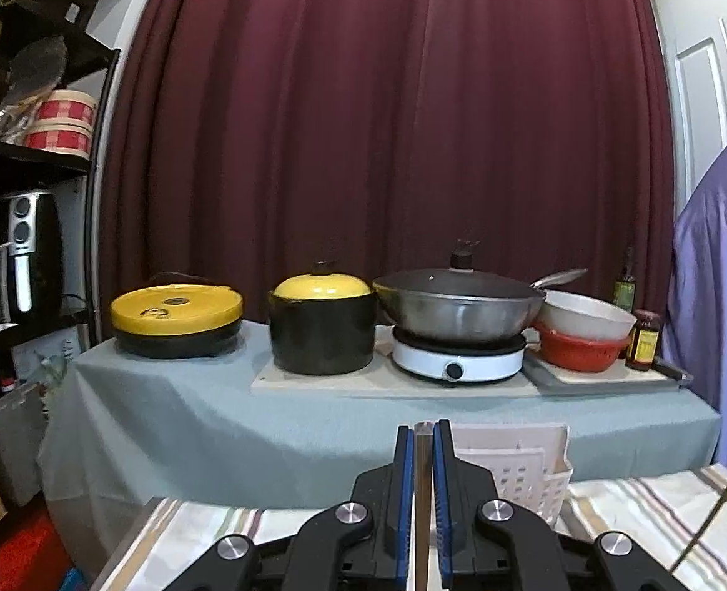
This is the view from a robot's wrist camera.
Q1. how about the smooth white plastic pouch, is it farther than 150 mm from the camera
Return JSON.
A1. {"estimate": null}

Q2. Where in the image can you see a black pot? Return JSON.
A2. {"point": [321, 321]}

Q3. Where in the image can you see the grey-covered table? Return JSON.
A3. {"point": [231, 421]}

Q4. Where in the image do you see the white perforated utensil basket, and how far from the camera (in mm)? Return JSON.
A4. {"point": [518, 471], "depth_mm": 368}

